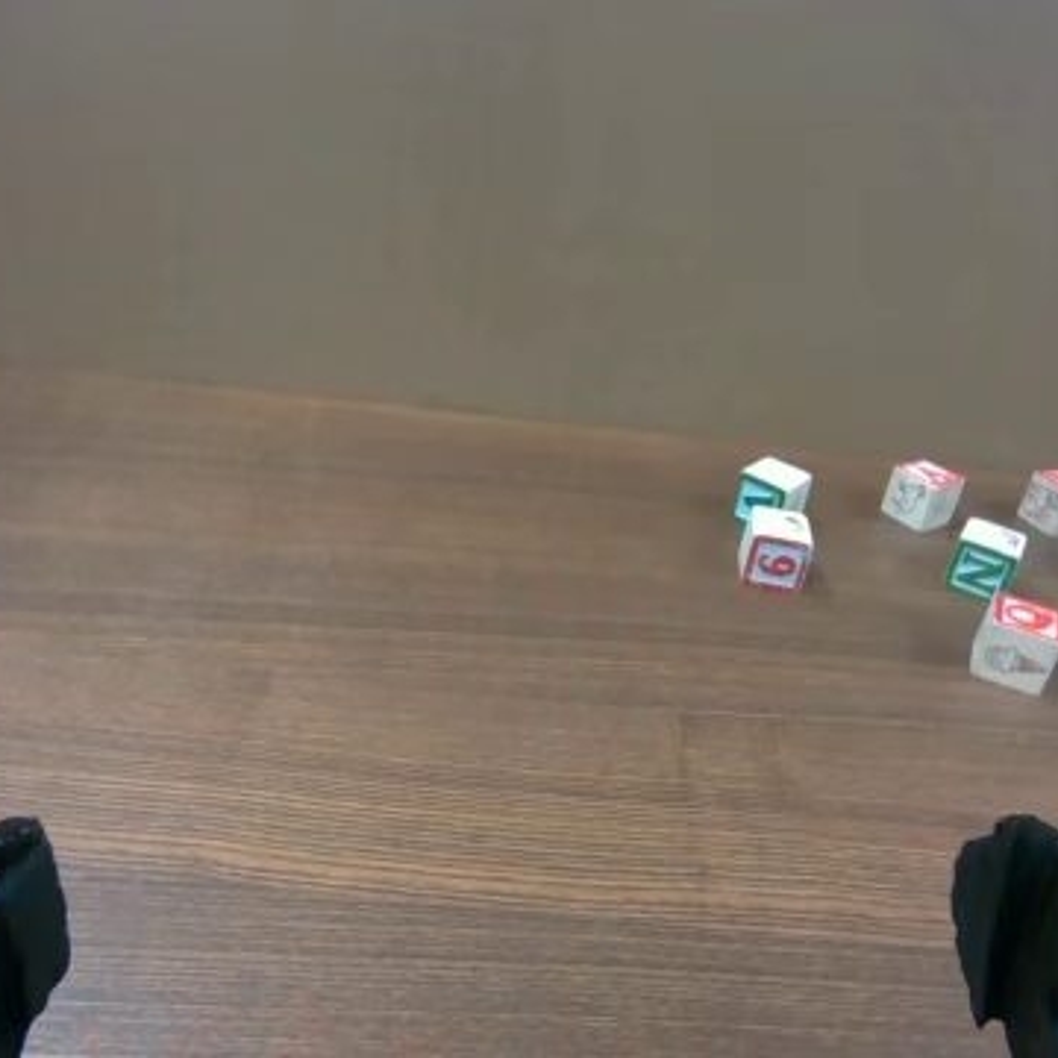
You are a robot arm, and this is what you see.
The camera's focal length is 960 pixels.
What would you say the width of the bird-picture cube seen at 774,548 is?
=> about 34 mm
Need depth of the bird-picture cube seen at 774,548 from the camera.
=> about 469 mm
